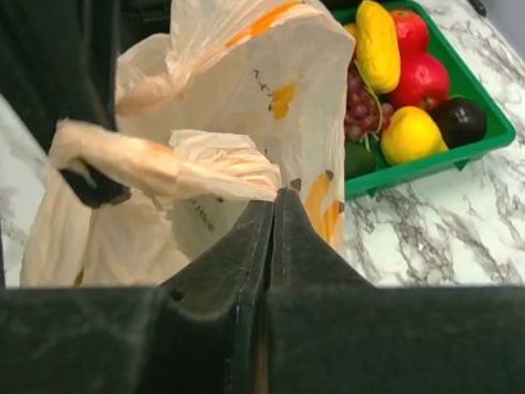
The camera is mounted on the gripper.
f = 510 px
In this shot from the gripper camera, is the plastic bag at (248, 68) misaligned by more than 5 centimetres from the direction the gripper points? Answer yes or no.
No.
Taking the plastic bag at (248, 68) as reference, does the green fruit at (360, 161) lie to the right or left of it in the picture?
right
Measured against the plastic bag at (248, 68), does the green tray at (388, 176) sit left or right in the frame?
right
To reach the plastic bag at (248, 68) in this image, which way should the green fruit at (360, 161) go vertically?
up
Destination is the green tray at (388, 176). Moving the plastic bag at (248, 68) there: closer to the camera or farther from the camera?
farther
Is the plastic bag at (248, 68) farther from the camera or closer to it than the green fruit at (360, 161)?
closer
The direction from the plastic bag at (248, 68) to the green tray at (388, 176) in the image: down or up?
down
